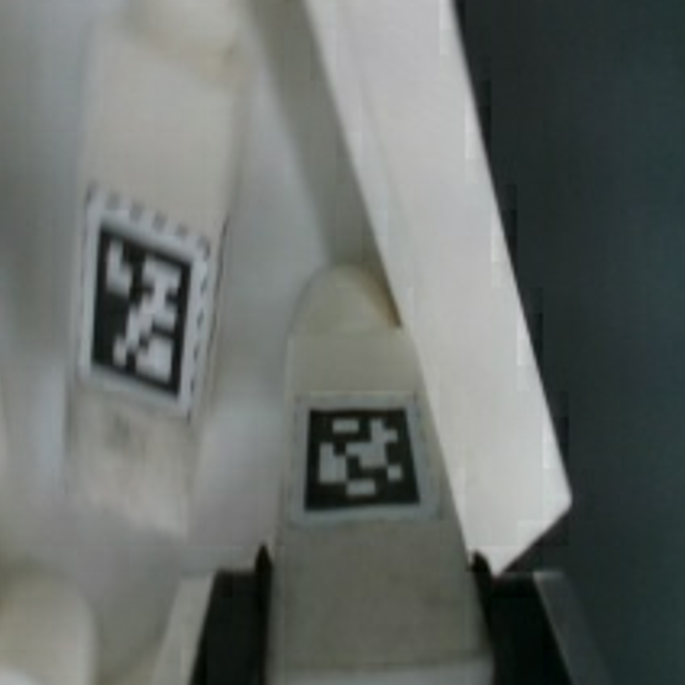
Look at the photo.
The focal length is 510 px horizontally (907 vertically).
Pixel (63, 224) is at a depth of 143mm.
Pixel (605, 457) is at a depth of 175mm.
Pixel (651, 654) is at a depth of 199mm.
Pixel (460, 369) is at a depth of 131mm.
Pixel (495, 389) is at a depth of 133mm.
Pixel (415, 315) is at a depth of 127mm.
